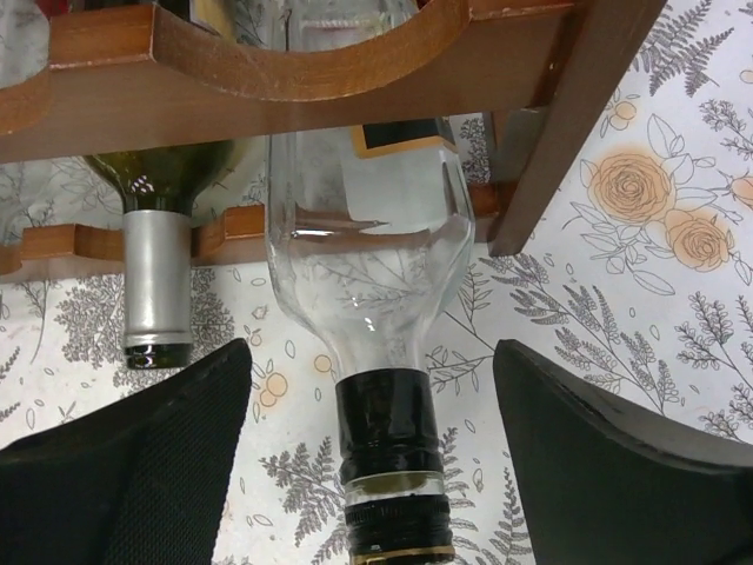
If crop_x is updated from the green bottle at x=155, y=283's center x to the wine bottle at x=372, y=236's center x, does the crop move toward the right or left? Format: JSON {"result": "right"}
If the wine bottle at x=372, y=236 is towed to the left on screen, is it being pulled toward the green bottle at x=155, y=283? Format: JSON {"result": "yes"}
